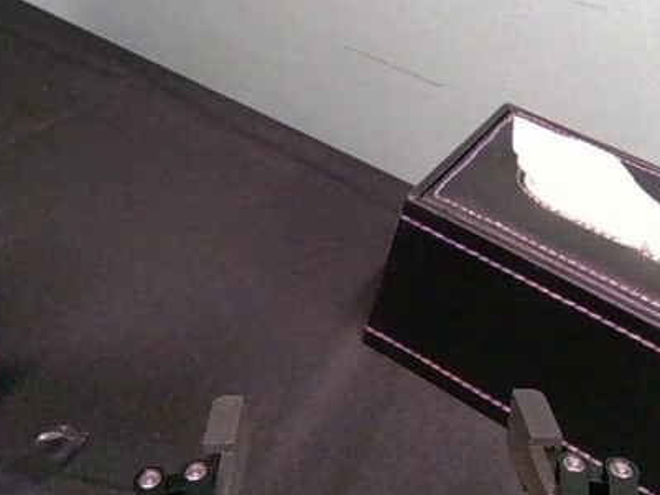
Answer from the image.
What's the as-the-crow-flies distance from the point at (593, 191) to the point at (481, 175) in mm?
about 49 mm

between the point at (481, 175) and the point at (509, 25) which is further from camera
the point at (509, 25)

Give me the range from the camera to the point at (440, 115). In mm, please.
about 694 mm

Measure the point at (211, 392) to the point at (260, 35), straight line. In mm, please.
about 573 mm

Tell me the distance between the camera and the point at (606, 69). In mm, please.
about 578 mm

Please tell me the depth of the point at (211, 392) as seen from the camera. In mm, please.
about 298 mm

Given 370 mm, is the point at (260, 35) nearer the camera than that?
nope

